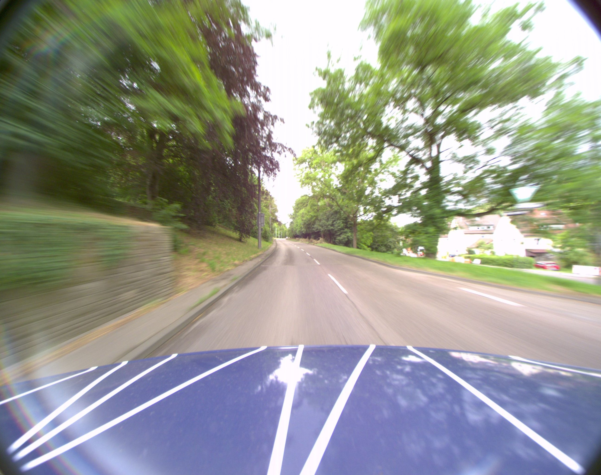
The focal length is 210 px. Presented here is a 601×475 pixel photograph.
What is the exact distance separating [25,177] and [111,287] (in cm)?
350

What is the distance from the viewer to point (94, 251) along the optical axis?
3.54 m

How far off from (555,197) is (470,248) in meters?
50.9

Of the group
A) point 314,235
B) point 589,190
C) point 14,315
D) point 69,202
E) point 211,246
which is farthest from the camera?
point 314,235

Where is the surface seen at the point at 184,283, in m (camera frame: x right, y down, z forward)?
(-3.71, 1.39, 6.68)

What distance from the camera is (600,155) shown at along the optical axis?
1012 centimetres

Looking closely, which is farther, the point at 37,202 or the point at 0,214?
the point at 37,202

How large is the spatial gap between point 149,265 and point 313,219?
44090 mm

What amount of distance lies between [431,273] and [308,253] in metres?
13.2

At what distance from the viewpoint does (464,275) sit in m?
8.12

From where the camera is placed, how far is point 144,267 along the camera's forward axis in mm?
4613

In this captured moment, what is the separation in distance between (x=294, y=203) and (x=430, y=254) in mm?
36182

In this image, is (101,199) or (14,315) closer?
(14,315)

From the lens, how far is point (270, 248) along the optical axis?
27.0 m

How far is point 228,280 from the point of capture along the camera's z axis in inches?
309

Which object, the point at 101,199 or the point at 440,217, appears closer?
the point at 101,199

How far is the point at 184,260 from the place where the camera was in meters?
9.05

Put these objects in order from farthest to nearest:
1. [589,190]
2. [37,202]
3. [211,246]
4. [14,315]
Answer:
1. [211,246]
2. [589,190]
3. [37,202]
4. [14,315]

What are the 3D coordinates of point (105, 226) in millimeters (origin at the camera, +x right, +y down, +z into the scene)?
(-3939, -271, 4241)

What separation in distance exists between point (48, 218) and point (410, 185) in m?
16.1

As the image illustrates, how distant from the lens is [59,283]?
287 centimetres

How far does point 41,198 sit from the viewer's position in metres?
4.60

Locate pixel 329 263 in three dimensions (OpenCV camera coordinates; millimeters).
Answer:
(1673, 1447, 12844)
